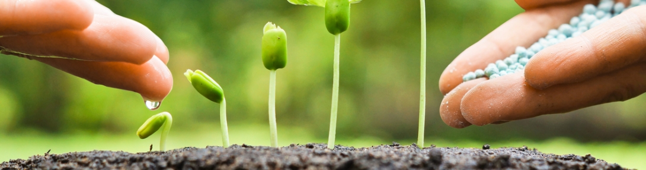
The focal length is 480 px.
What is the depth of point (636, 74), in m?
0.26
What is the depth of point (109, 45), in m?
0.21
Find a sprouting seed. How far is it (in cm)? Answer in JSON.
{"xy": [272, 65], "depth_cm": 18.5}
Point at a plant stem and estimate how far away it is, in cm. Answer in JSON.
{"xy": [334, 92], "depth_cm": 19.8}
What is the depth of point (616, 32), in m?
0.22
